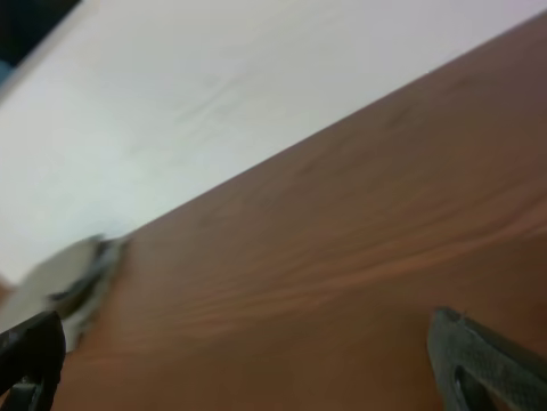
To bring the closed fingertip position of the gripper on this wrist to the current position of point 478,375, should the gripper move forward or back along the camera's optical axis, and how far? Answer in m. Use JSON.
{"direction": "back", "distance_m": 0.017}

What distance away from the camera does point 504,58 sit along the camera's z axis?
1.448 feet

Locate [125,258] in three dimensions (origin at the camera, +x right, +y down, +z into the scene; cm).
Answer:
(-29.7, 10.7, 72.2)

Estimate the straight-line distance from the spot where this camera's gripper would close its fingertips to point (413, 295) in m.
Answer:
0.23

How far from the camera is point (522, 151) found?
33.1 centimetres

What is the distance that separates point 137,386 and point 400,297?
0.986 feet

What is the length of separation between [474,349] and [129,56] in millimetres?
591

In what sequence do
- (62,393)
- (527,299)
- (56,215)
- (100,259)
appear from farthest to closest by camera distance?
(56,215)
(100,259)
(62,393)
(527,299)

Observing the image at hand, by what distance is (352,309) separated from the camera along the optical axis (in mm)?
310

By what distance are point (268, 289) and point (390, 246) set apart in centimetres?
13.2

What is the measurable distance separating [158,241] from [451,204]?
20.21 inches

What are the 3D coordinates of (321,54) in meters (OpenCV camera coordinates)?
(0.065, -0.207, 0.512)

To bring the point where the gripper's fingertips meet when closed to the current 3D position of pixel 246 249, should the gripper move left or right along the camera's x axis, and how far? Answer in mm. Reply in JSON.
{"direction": "left", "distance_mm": 27}

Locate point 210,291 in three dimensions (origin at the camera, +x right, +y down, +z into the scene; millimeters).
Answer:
(-79, 106, 453)

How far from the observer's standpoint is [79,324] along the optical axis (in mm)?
580

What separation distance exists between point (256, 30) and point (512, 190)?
14.37 inches

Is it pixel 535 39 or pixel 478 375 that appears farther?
pixel 535 39

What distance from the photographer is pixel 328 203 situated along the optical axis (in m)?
0.45

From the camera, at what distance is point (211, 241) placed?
0.55 m

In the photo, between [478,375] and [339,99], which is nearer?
[478,375]

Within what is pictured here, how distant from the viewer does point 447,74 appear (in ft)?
1.61

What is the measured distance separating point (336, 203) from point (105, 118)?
17.07 inches

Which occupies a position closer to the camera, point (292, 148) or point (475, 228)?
point (475, 228)

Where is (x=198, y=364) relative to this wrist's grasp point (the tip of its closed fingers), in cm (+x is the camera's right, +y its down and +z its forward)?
(-6.8, 12.6, 27.4)

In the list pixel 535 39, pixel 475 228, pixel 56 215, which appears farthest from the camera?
pixel 56 215

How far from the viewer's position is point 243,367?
13.07 inches

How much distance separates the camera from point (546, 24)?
44.0 cm
